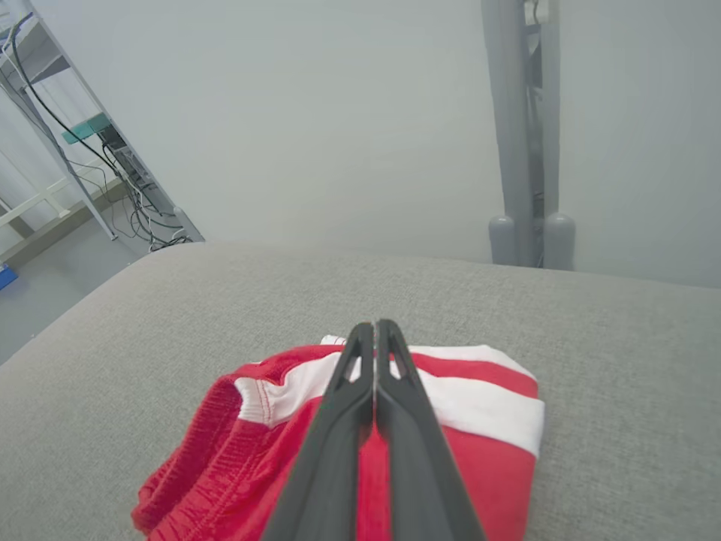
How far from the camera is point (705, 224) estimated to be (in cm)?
38.3

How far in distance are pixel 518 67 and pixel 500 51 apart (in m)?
0.03

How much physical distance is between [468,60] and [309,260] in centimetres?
29.3

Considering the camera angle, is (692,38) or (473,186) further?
(473,186)

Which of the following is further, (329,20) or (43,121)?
(43,121)

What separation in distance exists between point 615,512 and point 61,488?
1.127 ft

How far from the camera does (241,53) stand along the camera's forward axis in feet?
1.90

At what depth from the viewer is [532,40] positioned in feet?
1.22

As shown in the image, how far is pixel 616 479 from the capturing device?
0.539 ft

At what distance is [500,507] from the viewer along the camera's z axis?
15.1 centimetres

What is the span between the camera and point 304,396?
19.9 cm

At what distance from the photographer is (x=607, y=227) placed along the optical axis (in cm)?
45.1

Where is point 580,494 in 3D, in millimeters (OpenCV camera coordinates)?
(100, 103, 164)

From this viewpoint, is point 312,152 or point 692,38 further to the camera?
point 312,152

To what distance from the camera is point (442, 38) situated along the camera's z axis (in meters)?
0.41

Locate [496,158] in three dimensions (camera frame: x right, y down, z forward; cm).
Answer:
(17.7, -14.6, 47.6)

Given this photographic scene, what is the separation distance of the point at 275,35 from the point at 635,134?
1.575 feet
